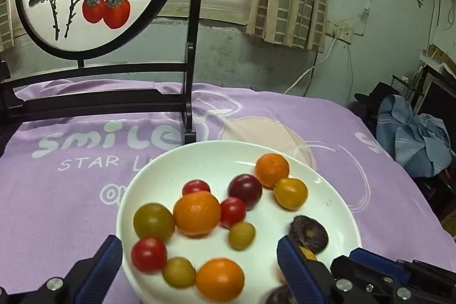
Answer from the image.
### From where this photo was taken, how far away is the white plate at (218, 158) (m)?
0.300

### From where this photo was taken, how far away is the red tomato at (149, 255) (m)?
0.170

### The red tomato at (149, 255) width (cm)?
2.9

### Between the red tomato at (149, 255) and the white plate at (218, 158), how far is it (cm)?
16.7

